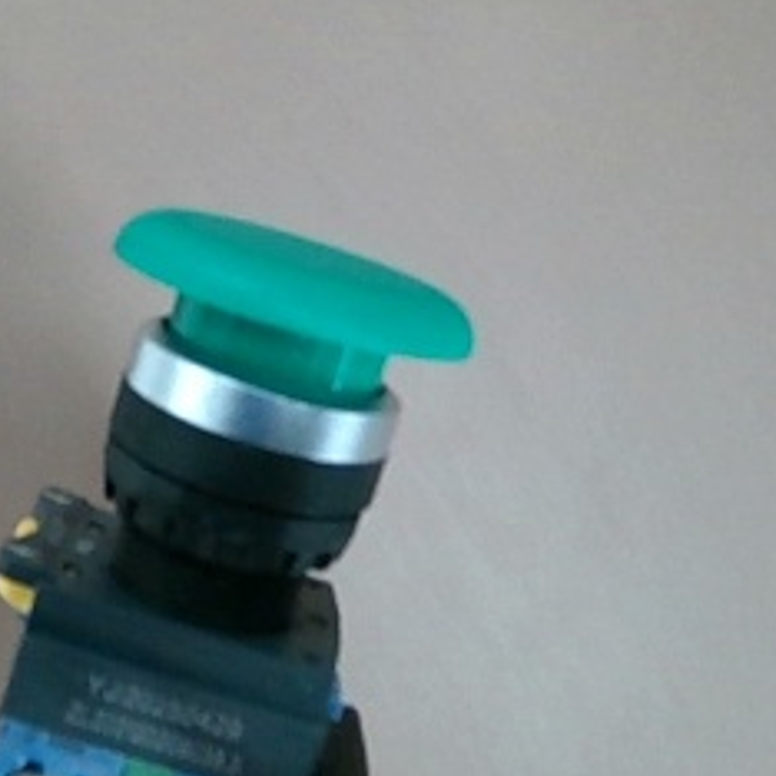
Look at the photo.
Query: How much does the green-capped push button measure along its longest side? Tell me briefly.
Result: Somewhere around 0.03 meters.
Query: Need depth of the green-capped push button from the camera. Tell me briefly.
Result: The camera is 0.13 meters from the green-capped push button.
